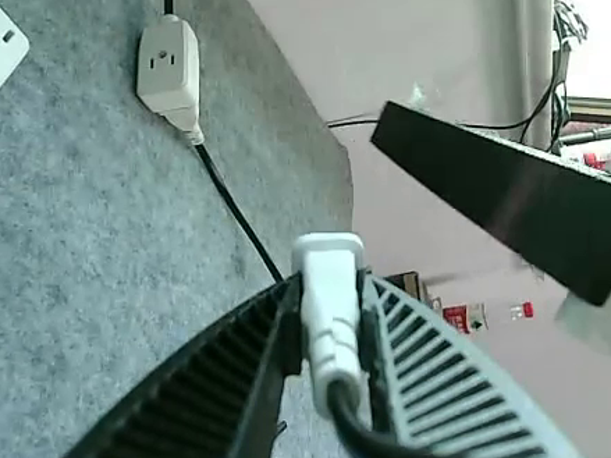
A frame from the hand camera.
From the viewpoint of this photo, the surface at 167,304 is 327mm away.
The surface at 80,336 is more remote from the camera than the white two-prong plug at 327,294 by 137mm.
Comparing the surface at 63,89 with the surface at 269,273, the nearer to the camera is the surface at 63,89.
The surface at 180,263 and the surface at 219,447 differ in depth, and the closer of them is the surface at 219,447.
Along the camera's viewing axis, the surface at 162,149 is 352mm out.
